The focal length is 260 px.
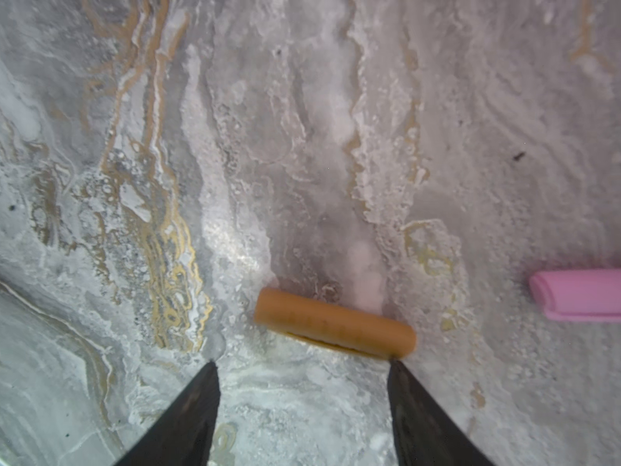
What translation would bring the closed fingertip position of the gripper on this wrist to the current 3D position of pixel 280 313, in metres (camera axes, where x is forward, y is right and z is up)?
(0.002, -0.007, 0.021)

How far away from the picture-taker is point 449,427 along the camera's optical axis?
0.220 ft

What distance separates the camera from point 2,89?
0.312ft

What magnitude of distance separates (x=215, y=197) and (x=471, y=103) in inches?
3.60

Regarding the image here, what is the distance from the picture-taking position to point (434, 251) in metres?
0.095

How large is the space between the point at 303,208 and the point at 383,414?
3.55 inches

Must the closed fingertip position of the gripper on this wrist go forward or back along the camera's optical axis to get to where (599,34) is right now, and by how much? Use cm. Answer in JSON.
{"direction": "back", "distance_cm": 2.0}

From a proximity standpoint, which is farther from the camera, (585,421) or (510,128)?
(585,421)

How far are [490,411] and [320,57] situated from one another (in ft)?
0.463

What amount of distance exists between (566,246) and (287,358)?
109mm

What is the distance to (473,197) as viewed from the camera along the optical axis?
0.294 ft

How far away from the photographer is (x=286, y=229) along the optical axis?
0.099 meters

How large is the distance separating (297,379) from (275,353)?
15 millimetres

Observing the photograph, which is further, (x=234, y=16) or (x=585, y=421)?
(x=585, y=421)

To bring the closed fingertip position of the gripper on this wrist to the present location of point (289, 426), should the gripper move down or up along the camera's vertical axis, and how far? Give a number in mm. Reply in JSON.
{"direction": "down", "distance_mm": 35}

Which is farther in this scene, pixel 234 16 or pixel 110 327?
pixel 110 327

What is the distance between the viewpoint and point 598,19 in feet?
0.246

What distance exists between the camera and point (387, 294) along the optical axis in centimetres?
10.1

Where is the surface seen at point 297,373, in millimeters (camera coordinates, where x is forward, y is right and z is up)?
(114, -6, -57)

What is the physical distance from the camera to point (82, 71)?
91 mm

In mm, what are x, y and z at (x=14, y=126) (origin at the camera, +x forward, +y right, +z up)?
(98, -118, 40)

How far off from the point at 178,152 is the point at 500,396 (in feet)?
0.502

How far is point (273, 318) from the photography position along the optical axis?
98 mm

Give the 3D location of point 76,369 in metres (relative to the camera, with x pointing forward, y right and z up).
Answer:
(0.126, -0.116, -0.063)

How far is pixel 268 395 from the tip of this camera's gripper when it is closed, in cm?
3.4
